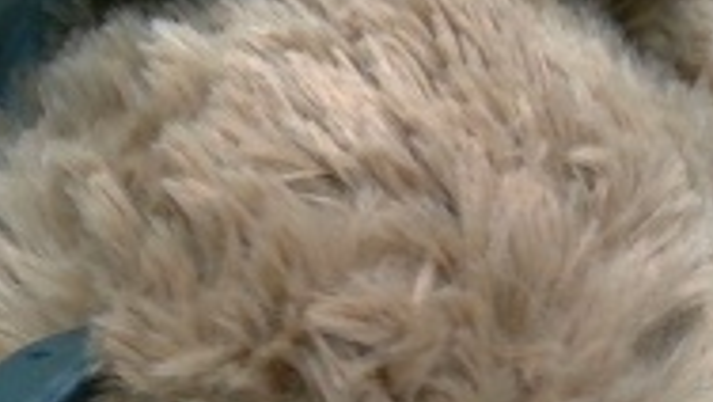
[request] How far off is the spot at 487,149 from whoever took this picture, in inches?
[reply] 3.4 in
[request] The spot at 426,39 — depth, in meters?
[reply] 0.094 m
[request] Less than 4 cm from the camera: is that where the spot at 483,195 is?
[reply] Nope
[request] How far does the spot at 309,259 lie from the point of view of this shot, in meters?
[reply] 0.081 m
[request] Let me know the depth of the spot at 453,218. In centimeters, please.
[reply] 8.2 cm
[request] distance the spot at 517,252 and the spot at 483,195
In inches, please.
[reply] 0.3 in
